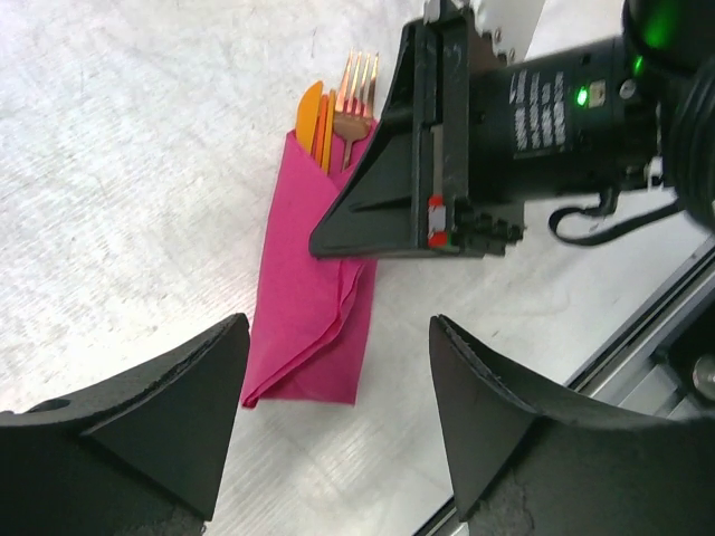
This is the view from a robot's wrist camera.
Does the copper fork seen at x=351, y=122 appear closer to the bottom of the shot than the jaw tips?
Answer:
No.
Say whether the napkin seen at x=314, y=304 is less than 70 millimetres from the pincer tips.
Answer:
No.
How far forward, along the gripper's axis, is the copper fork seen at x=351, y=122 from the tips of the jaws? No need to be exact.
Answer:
19 centimetres.
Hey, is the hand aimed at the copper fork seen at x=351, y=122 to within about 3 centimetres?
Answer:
No.
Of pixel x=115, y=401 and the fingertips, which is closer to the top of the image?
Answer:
The fingertips.
